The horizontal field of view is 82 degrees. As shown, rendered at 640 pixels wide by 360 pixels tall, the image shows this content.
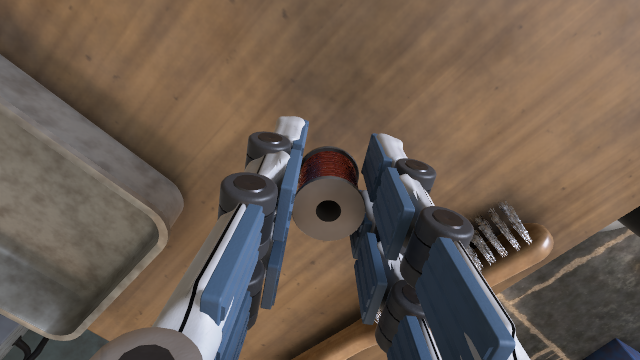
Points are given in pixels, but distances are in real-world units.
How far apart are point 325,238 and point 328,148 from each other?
1.62 inches

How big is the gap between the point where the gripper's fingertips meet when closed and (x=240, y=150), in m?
0.095

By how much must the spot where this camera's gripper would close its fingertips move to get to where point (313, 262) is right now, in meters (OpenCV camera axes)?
(-0.009, 0.052, 0.114)

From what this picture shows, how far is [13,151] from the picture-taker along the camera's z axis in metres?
0.225

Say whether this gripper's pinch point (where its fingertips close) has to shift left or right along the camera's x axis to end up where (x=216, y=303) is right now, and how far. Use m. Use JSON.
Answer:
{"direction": "left", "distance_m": 0.021}

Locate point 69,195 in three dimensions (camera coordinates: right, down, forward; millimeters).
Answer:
(-163, 10, 238)

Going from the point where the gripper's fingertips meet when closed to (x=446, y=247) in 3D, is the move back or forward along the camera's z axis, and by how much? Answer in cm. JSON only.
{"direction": "back", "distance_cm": 6.0}

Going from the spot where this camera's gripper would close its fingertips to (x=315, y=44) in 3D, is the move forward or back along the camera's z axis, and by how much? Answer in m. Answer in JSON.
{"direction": "forward", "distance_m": 0.047}

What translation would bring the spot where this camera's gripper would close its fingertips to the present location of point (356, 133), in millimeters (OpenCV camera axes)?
(18, -35, 69)

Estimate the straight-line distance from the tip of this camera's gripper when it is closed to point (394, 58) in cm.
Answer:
9.5

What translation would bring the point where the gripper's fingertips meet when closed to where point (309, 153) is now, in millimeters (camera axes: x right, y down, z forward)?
(-9, -19, 17)

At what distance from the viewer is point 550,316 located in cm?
134.1

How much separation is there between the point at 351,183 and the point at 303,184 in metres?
0.018

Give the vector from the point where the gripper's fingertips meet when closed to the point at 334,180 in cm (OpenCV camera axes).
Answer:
(0.1, -0.7, -1.2)

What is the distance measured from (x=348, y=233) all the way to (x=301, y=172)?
35mm

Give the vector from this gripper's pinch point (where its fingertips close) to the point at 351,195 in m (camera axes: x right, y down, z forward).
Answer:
(0.008, -0.001, -0.009)

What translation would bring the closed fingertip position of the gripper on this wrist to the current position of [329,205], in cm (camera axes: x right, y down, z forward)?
(0.0, 0.4, 0.8)

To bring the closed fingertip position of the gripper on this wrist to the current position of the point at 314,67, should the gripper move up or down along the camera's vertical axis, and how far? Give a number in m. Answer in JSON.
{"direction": "up", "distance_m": 0.069}

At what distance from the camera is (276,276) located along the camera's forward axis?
11.4 cm

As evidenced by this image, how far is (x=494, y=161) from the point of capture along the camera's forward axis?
225 mm
